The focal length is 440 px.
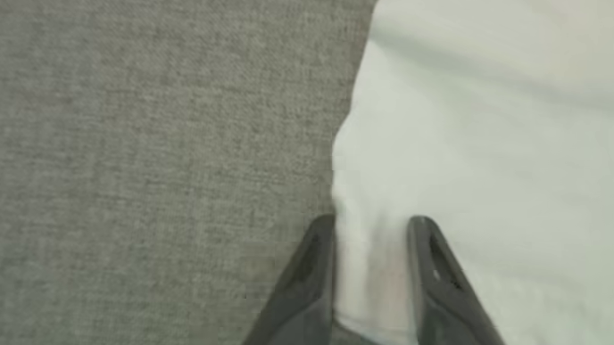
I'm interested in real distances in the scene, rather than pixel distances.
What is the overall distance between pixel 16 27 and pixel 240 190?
0.220ft

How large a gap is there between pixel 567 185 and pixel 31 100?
0.415 ft

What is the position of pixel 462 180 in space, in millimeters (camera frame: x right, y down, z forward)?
(37, 2, 99)

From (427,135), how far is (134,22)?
0.08m

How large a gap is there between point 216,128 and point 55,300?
4.9 centimetres

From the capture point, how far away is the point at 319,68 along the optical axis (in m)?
0.11

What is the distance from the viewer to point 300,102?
0.11 m

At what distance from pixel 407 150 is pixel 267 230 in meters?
0.04

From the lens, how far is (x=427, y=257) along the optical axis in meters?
0.08

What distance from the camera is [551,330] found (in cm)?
9.0

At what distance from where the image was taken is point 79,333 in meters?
0.09

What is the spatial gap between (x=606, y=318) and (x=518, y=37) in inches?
2.86

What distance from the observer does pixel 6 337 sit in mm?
90

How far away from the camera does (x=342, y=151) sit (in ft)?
0.33

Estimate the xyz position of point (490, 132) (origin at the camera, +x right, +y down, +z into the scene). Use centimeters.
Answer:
(4.5, -1.0, 10.3)

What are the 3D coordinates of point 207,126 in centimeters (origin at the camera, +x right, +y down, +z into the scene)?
(-2.2, -1.1, 10.4)

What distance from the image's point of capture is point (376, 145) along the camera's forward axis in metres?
0.10

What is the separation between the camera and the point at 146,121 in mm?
104
